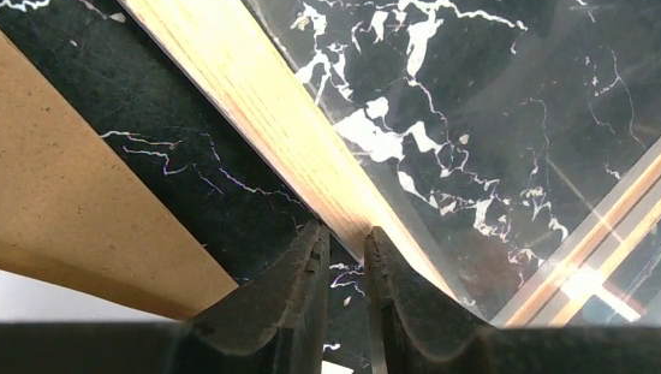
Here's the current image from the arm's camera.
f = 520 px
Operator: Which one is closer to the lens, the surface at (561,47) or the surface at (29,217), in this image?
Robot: the surface at (29,217)
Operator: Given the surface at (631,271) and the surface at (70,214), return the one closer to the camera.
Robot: the surface at (70,214)
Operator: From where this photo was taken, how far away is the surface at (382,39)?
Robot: 14.7 centimeters
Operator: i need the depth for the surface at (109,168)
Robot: 12.0 centimeters
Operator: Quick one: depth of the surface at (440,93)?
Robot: 16.8 centimeters
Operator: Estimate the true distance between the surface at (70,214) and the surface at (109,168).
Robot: 1.3 centimeters
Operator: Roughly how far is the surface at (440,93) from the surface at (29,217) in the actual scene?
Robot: 12.0 centimeters
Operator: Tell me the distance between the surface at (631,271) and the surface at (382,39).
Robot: 26.4 centimeters
